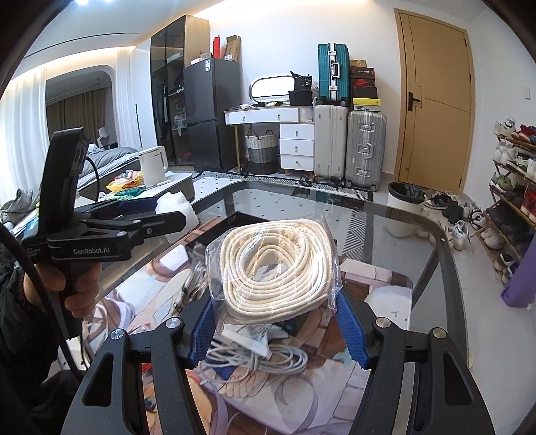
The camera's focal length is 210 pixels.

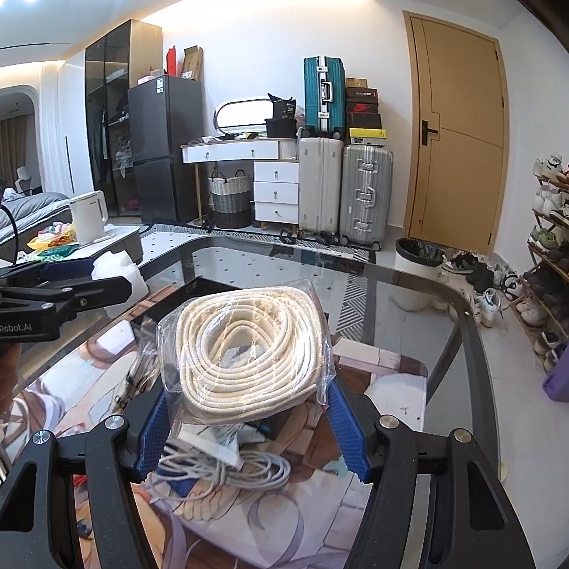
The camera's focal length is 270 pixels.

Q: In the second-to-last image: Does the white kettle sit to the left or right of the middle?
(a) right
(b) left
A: b
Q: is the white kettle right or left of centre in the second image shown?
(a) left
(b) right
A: a
